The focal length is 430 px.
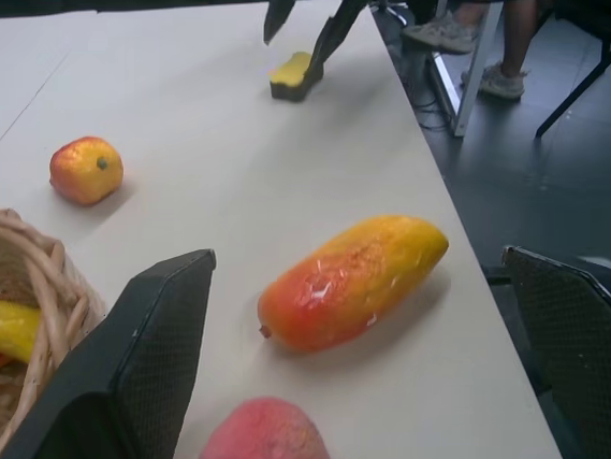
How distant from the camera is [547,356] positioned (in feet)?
0.27

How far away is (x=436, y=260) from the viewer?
240 millimetres

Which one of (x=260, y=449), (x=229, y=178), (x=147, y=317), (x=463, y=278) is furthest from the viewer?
(x=229, y=178)

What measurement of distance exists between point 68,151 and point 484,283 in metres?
0.32

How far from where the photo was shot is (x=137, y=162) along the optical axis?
0.39 metres

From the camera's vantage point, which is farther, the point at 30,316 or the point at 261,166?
the point at 261,166

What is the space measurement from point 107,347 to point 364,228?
18.8cm

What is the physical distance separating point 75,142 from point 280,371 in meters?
0.24

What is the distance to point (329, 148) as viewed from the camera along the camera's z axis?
38.3 cm

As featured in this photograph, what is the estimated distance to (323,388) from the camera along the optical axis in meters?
0.23

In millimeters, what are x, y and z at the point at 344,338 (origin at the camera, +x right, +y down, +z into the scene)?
(20, 57, 221)

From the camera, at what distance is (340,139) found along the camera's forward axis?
1.288 ft

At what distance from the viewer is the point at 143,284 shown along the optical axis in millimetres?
76

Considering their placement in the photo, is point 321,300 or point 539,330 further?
point 321,300

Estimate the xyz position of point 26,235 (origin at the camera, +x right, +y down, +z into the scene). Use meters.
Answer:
(-0.139, 0.003, 0.211)

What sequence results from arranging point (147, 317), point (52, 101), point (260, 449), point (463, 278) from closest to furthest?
point (147, 317) < point (260, 449) < point (463, 278) < point (52, 101)

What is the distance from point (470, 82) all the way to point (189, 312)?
1.41 metres

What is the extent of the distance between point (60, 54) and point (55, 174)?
34.9cm

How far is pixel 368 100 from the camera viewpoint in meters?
0.44

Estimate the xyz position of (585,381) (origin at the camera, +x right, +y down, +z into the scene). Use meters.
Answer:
(0.048, 0.026, 0.070)

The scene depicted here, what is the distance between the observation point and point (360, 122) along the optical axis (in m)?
0.41

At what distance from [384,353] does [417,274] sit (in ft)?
0.17

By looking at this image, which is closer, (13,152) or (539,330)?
(539,330)
